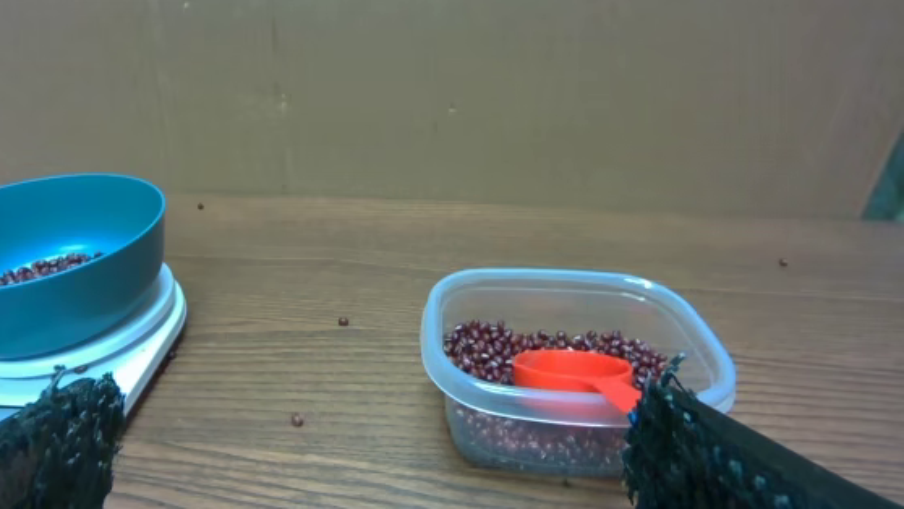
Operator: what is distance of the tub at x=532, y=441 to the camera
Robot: 271 millimeters from the camera.
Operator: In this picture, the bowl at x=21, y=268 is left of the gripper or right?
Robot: The bowl at x=21, y=268? left.
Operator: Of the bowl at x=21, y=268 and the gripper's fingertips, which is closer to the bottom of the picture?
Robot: The gripper's fingertips are closer to the bottom edge than the bowl at x=21, y=268.
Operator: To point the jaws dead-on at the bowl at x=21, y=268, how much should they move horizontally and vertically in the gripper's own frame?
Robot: You'd move 280 millimeters left and 134 millimeters down.
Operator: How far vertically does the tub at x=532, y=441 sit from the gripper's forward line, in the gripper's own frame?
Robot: Jog 148 millimeters down.
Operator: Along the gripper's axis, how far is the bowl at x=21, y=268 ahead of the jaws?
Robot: Approximately 276 millimeters.
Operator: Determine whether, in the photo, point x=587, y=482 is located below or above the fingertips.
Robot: Point x=587, y=482 appears below the fingertips in the photo.
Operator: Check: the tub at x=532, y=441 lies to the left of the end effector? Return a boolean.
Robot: False
